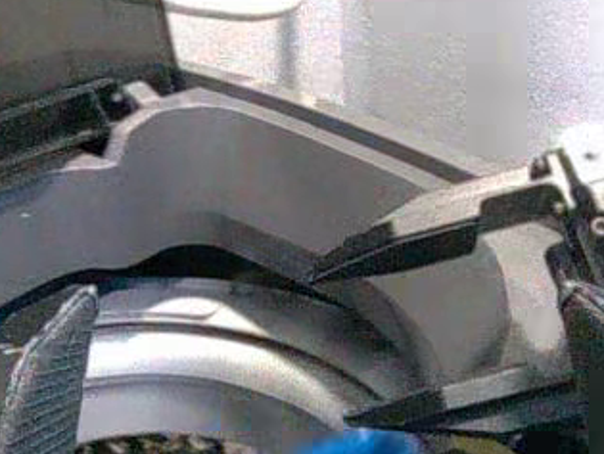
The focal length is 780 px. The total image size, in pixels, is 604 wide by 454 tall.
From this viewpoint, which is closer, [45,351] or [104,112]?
[45,351]

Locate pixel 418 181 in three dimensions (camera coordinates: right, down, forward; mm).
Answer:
(55, -22, 379)

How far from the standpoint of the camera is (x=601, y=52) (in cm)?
66.4

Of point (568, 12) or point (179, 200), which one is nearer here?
point (179, 200)

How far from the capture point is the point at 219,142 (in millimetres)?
443

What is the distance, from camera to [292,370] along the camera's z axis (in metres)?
0.47

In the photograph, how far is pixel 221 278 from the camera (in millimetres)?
491

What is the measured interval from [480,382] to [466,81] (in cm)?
60.6

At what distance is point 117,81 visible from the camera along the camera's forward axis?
440 mm

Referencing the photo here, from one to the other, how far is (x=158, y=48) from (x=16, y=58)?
89 mm

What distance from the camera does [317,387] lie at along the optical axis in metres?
0.46

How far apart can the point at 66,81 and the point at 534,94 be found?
1.478ft

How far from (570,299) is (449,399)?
8.8cm

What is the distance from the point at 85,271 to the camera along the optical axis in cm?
46.3

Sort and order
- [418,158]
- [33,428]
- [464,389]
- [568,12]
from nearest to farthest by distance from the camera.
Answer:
[33,428] < [464,389] < [418,158] < [568,12]

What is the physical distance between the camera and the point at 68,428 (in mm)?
94

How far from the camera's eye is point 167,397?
1.582 feet

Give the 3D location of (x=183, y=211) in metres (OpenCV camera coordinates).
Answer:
(-0.071, -0.009, 0.459)

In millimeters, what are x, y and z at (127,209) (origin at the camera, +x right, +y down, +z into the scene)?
(-101, -10, 440)

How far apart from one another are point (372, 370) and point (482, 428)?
265mm

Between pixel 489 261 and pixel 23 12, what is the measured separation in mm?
270

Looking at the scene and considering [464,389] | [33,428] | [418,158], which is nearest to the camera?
[33,428]

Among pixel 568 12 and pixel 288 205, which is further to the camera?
pixel 568 12
